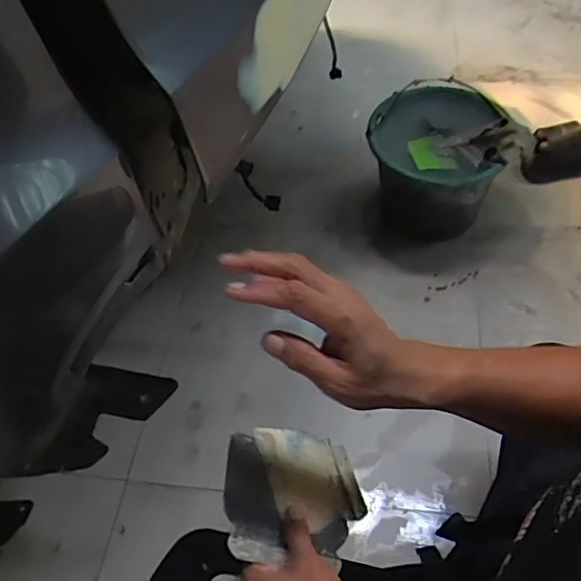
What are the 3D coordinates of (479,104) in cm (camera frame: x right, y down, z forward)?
(38.7, -38.0, 118.7)

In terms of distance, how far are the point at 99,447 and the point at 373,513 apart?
0.476 m

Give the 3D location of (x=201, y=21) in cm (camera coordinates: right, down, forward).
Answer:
(-6.1, -18.6, 40.1)

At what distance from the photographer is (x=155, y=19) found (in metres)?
0.368

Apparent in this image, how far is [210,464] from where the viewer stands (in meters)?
1.041

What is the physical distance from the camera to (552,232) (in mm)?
1219

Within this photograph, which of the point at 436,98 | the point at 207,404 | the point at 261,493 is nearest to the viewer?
the point at 261,493

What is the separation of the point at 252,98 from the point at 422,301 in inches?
29.34

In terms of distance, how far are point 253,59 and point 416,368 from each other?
28.2 cm

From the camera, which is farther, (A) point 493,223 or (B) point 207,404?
(A) point 493,223

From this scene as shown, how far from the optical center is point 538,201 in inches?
49.68

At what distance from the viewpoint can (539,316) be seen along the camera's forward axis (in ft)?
3.631

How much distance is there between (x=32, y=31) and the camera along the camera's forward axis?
0.351 meters

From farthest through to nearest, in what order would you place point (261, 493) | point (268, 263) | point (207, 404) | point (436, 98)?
point (436, 98)
point (207, 404)
point (261, 493)
point (268, 263)

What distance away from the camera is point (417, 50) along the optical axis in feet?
5.994

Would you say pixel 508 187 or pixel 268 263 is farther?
pixel 508 187

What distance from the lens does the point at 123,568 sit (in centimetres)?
92.6

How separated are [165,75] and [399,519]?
0.784m

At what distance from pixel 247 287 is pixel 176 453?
749 mm

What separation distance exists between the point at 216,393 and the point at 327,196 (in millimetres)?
510

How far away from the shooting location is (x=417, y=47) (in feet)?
5.924

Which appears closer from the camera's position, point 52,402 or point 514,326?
point 52,402

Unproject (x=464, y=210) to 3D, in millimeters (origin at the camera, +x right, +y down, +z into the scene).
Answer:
(349, -161, 1165)
